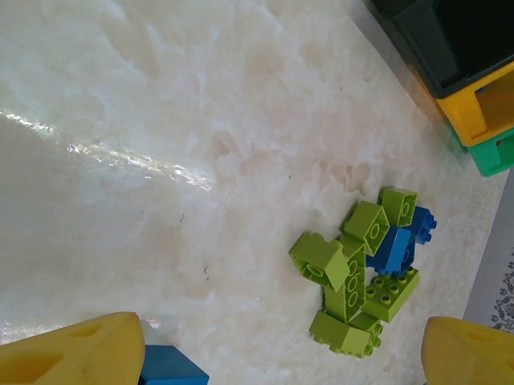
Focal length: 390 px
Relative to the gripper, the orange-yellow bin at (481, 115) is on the right.
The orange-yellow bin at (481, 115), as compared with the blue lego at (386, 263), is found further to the right in the image.
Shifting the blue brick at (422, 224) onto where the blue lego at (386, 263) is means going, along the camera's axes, 60 millimetres to the left, 27 millimetres down and 79 millimetres back.
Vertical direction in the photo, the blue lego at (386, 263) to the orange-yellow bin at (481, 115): up.
